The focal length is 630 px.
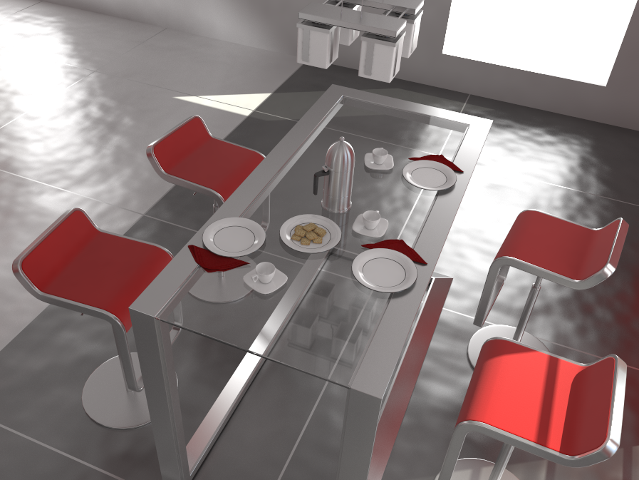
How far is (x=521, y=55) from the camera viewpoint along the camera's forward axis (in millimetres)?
5301

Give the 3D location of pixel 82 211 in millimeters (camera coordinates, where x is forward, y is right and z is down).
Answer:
(2518, -948, -114)

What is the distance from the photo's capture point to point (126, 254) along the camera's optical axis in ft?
8.08

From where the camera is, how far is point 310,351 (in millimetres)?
1796

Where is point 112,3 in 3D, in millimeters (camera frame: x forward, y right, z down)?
(6216, -2041, -2329)

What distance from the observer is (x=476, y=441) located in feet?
9.04

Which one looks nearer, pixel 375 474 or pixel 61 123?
pixel 375 474

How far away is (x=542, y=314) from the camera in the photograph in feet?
11.1

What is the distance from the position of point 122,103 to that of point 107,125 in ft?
1.12

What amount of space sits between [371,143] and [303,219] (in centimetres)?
63

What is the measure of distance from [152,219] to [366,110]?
160cm

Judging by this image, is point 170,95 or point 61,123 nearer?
point 61,123

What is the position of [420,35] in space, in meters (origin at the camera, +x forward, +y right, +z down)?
(5.24, 0.84, -1.69)

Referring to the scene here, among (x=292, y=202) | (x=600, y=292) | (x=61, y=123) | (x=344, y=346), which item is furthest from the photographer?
(x=61, y=123)

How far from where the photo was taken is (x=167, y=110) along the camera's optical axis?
488cm

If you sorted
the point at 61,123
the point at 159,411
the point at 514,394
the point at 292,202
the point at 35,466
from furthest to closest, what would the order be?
1. the point at 61,123
2. the point at 35,466
3. the point at 292,202
4. the point at 159,411
5. the point at 514,394

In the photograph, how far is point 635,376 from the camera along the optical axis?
308 centimetres

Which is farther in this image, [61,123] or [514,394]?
[61,123]

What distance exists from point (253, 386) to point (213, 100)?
283cm

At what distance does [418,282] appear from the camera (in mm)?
2045

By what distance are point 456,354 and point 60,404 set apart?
6.11ft

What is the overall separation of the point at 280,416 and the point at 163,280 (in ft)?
3.57

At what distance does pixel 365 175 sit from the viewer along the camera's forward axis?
2.51 meters
